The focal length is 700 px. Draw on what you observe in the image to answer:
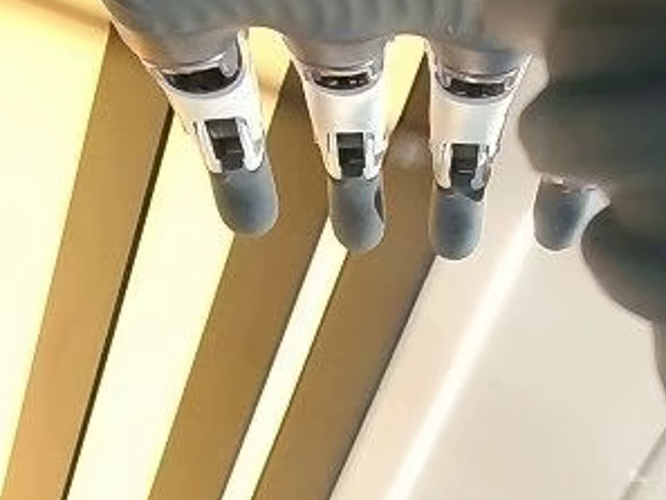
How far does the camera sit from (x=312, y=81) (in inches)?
6.12

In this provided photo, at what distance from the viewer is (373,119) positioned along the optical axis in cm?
17.2

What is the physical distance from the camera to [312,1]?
0.089 m

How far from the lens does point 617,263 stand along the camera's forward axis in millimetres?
65

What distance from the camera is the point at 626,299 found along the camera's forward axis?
66mm

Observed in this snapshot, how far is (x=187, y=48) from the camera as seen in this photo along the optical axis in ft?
0.362
